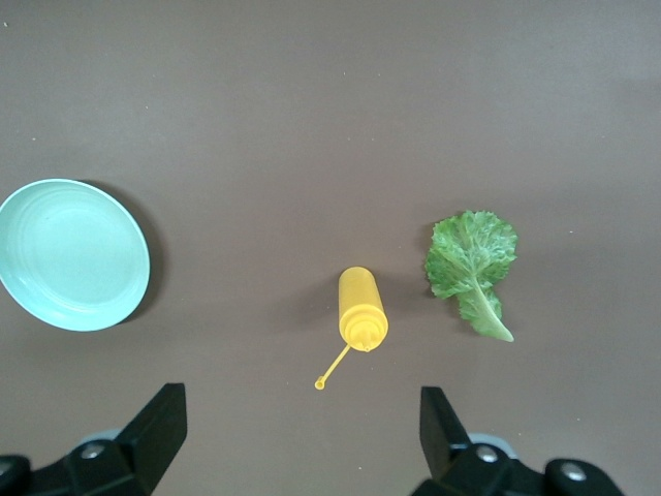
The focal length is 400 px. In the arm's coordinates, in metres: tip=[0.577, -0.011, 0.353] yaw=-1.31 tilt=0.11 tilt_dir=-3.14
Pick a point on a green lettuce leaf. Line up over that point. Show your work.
Green lettuce leaf: at (471, 255)
Going straight down, the gripper lands at: (329, 234)
Gap right in the picture ~ 0.176 m
Gap up in the picture ~ -0.024 m
Picture right, in the arm's axes = (cos(yaw), sin(yaw)) = (cos(-1.31), sin(-1.31)) = (0.258, -0.966)
Picture up, in the arm's axes = (-sin(yaw), cos(yaw)) = (0.966, 0.258)
Move = gap right * picture right + gap up * picture up = 0.176 * (0.258, -0.966) + (-0.024) * (0.966, 0.258) = (0.022, -0.176) m
Goal = tip + move = (0.577, -0.011) + (0.022, -0.176) = (0.599, -0.187) m
Length of the move = sqrt(0.022**2 + (-0.176)**2) = 0.177 m
Lined up before moving (within 0.02 m)? 0.177 >= 0.02, so no
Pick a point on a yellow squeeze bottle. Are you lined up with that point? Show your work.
Yellow squeeze bottle: at (364, 322)
Going straight down, the gripper lands at: (329, 234)
Gap right in the picture ~ 0.035 m
Gap up in the picture ~ -0.058 m
Picture right, in the arm's axes = (cos(yaw), sin(yaw)) = (cos(-1.31), sin(-1.31)) = (0.258, -0.966)
Picture up, in the arm's axes = (-sin(yaw), cos(yaw)) = (0.966, 0.258)
Move = gap right * picture right + gap up * picture up = 0.035 * (0.258, -0.966) + (-0.058) * (0.966, 0.258) = (-0.047, -0.049) m
Goal = tip + move = (0.577, -0.011) + (-0.047, -0.049) = (0.530, -0.060) m
Length of the move = sqrt((-0.047)**2 + (-0.049)**2) = 0.068 m
Lined up (within 0.02 m)? 0.068 >= 0.02, so no
